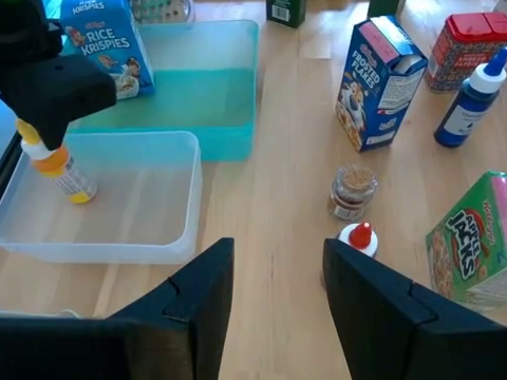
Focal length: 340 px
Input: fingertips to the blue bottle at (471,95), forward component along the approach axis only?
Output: 256mm
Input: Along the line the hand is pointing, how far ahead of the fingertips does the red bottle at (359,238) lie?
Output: 120mm
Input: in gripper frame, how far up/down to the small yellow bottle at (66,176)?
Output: down by 48mm
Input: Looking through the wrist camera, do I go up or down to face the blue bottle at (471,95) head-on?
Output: up
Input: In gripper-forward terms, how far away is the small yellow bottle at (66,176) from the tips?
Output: 236mm
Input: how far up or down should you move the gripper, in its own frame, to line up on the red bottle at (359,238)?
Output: down by 57mm
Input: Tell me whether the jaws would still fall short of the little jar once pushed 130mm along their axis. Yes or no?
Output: yes
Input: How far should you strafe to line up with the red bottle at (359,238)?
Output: right by 70mm
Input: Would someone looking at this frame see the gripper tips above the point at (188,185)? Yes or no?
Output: no
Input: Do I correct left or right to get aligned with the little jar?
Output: right
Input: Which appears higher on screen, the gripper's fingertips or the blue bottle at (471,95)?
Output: the blue bottle at (471,95)
